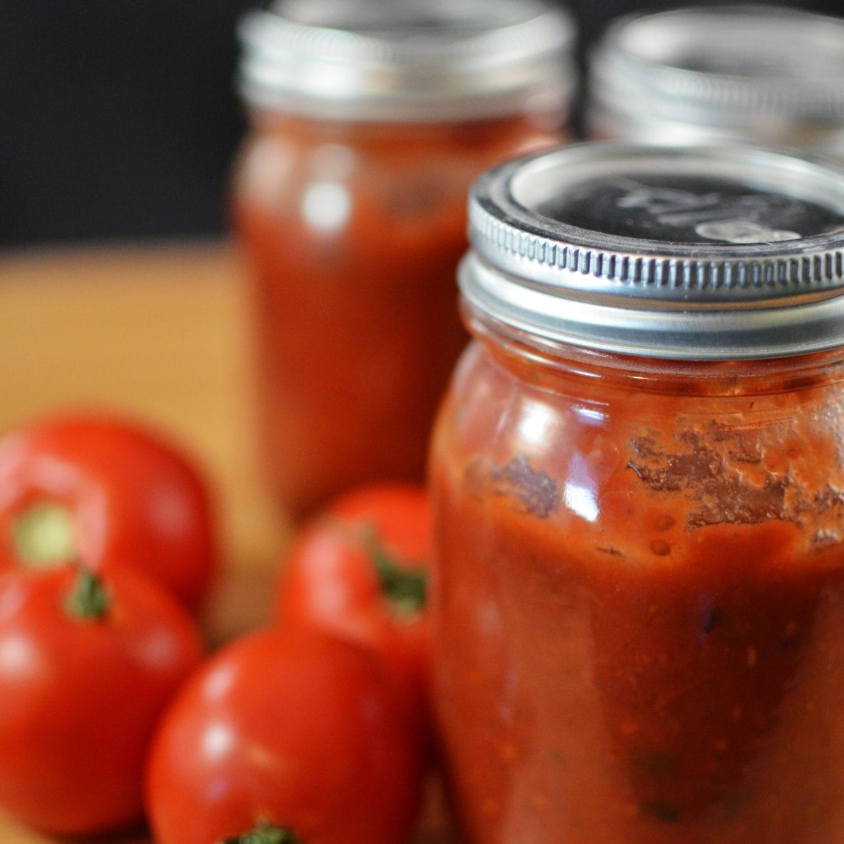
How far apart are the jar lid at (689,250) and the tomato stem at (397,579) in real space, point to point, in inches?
4.7 inches
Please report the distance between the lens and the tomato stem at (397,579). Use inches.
17.1 inches
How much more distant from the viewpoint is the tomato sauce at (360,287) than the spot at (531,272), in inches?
4.5 inches
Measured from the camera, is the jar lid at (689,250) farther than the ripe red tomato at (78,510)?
no
